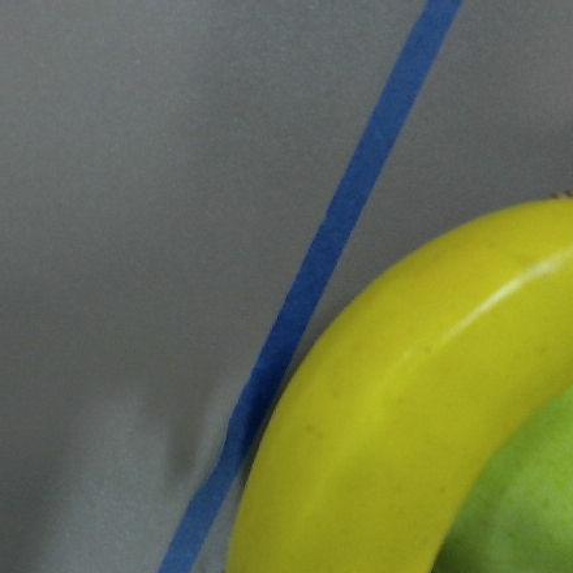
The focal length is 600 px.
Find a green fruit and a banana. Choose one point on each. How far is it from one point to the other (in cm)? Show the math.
Green fruit: pixel (546, 543), depth ≈ 12.4 cm
Banana: pixel (517, 305), depth ≈ 11.2 cm
Gap in the image plane ≈ 5.1 cm
Depth gap = 12.4 - 11.2 = 1.2 cm
Distance = √(gap in the image plane² + depth gap²) = √(5.1² + 1.2²) = 5.2 cm
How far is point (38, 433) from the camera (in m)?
0.19
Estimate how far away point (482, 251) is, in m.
0.12
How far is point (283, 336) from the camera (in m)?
0.19
